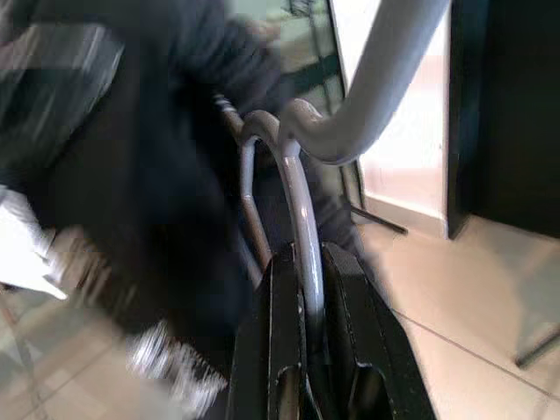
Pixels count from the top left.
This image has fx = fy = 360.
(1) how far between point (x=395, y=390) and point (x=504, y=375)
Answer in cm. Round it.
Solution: 100 cm
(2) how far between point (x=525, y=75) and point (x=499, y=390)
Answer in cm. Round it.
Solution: 74 cm
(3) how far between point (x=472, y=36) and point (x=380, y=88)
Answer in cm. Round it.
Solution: 99 cm
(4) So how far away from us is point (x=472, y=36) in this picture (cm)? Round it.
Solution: 85 cm
